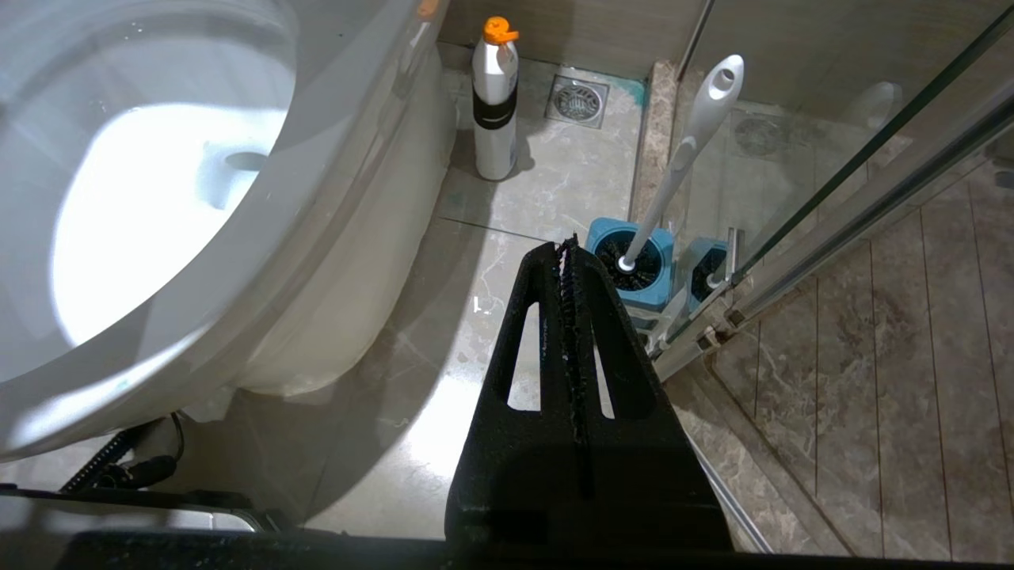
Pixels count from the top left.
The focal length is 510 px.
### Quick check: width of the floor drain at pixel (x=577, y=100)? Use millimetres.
99 millimetres.

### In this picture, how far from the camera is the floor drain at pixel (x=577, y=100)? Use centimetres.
88.9 centimetres.

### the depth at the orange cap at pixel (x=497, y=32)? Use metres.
0.591 metres.

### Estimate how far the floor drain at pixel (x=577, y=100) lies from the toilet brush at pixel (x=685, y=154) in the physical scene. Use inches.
20.7 inches.

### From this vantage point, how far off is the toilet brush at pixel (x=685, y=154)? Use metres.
0.411 metres.

